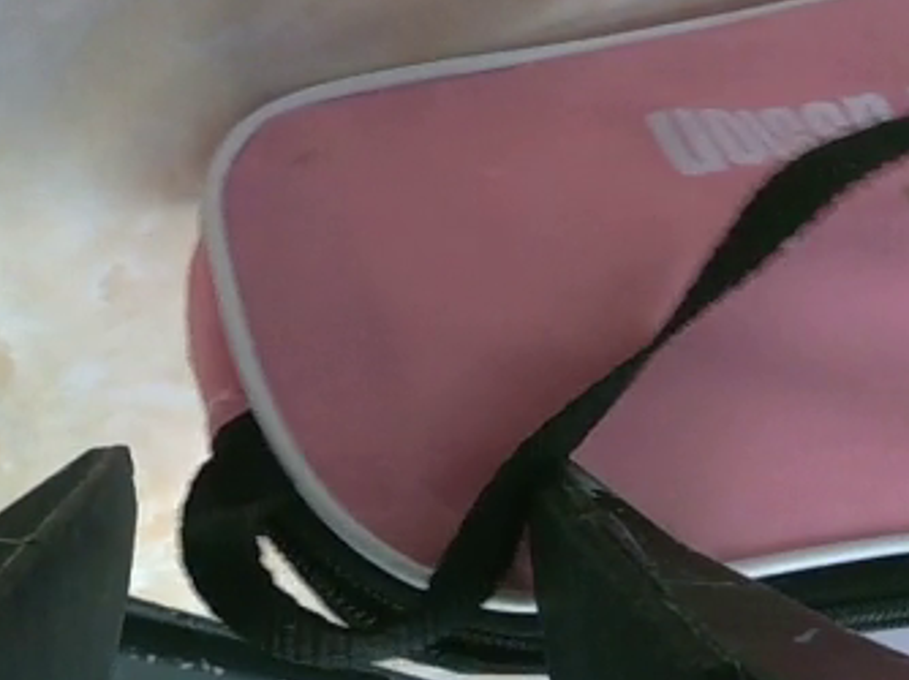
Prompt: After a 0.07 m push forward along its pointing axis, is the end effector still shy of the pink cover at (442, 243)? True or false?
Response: false

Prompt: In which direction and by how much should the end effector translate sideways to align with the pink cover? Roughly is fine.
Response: right 0.02 m

